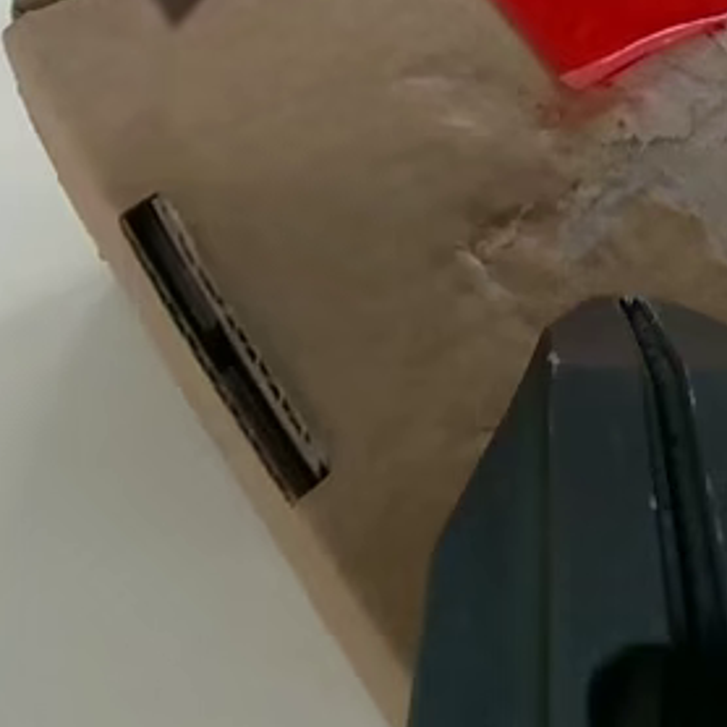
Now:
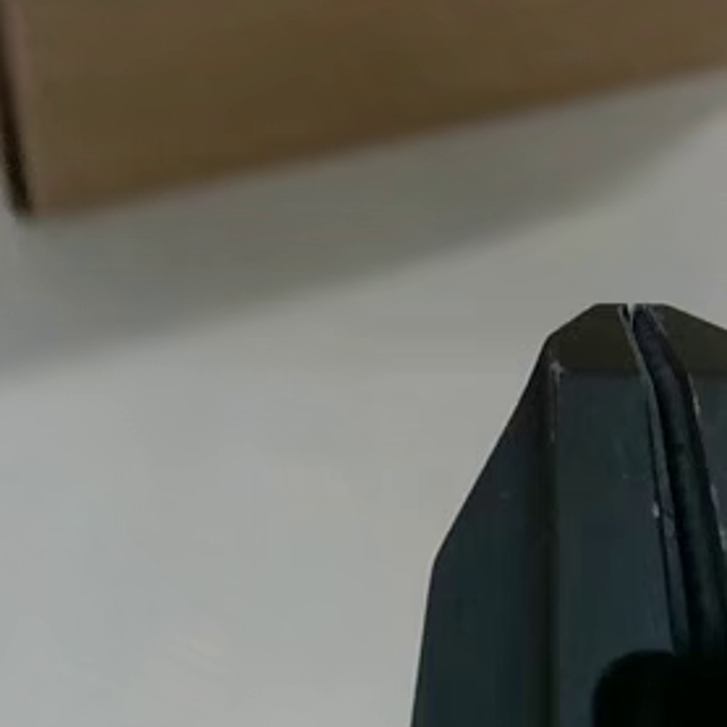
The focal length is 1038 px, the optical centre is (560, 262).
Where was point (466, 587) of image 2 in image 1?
on the gripper
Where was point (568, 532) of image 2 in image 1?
on the gripper
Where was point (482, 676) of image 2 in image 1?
on the gripper
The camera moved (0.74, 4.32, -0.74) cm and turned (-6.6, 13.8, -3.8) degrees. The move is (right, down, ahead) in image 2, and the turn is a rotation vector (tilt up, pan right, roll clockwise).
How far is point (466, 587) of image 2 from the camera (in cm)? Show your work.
Match in image 1: it moves with the camera, so can't triangulate
Depth ~ 6.3 cm
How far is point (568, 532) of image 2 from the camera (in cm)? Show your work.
Match in image 1: it moves with the camera, so can't triangulate
Depth ~ 6.3 cm
